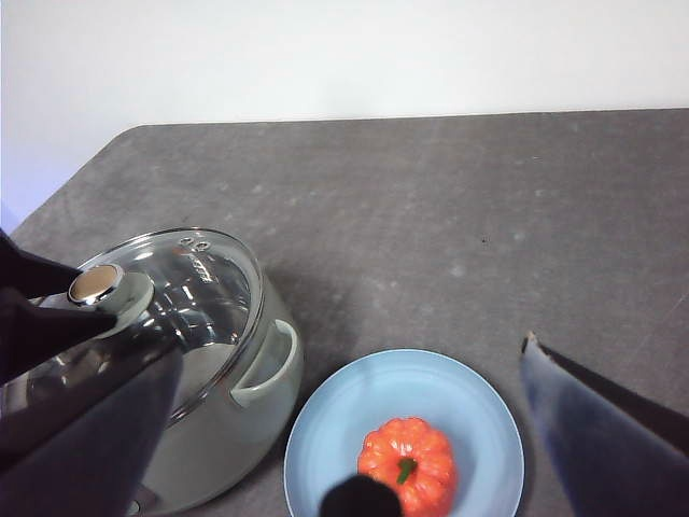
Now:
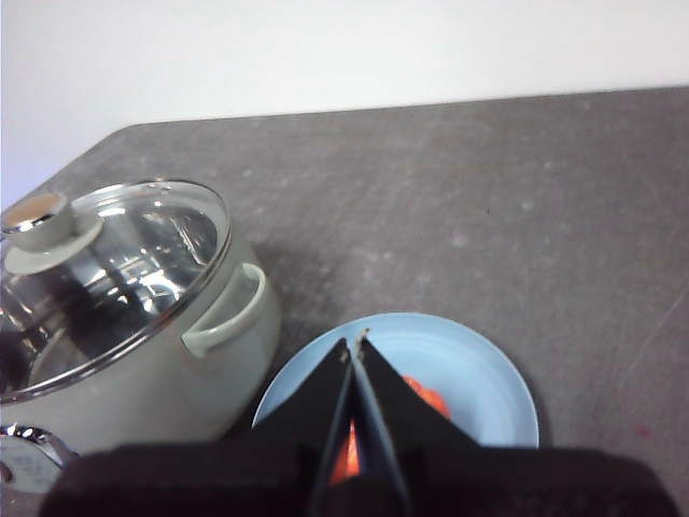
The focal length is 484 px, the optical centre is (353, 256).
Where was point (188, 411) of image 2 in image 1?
[236, 448]
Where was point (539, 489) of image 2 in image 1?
on the gripper
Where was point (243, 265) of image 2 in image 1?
[276, 321]
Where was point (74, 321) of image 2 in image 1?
[120, 354]
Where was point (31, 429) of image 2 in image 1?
hidden
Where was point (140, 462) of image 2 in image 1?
on the gripper
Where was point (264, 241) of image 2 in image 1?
[279, 265]
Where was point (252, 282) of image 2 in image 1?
[284, 335]
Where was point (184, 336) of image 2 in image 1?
[233, 391]
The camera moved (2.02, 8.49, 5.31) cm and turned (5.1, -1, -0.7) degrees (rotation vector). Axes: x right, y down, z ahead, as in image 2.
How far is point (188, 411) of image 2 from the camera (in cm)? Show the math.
Match in image 1: (236, 448)
Lens distortion: small
With the camera's turn undone = (236, 448) rotated by (-5.1, 1, 0.7) degrees = (238, 497)
Parallax in y = 497 − 411 = 86 px
Pixels from centre = 497 − 256 = 241 px
Depth = (focal length × move down − pixels from centre × move ahead) / parallax = (484 × 8.49 − 241 × 5.31) / 86 = (4109.16 − 1279.71) / 86 = 2829.45 / 86 = 32.9 cm
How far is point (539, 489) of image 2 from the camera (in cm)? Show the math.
Match in image 1: it moves with the camera, so can't triangulate
Estimated depth ≈ 5.3 cm
